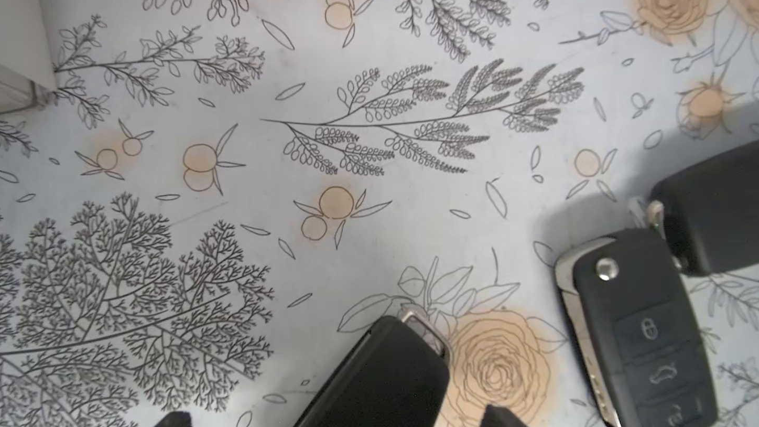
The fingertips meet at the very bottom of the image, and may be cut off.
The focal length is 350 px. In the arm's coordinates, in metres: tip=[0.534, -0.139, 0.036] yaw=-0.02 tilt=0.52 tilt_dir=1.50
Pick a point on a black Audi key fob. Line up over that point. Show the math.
Black Audi key fob: at (358, 413)
Spot straight below the gripper: (331, 421)
Error right in the picture ≈ 0.007 m
Error up in the picture ≈ 0.001 m
Picture right, in the arm's axes = (cos(yaw), sin(yaw)) = (cos(-0.02), sin(-0.02)) = (1.000, -0.020)
Picture up, in the arm's axes = (-sin(yaw), cos(yaw)) = (0.020, 1.000)
Move = error right · picture right + error up · picture up = 0.007 · (1.000, -0.020) + 0.001 · (0.020, 1.000) = (0.007, 0.001) m
Goal = tip + move = (0.534, -0.139) + (0.007, 0.001) = (0.541, -0.138) m
Distance to move = √(0.007² + 0.001²) = 0.007 m
Lined up before moving (within 0.02 m)? 0.007 < 0.02, so yes
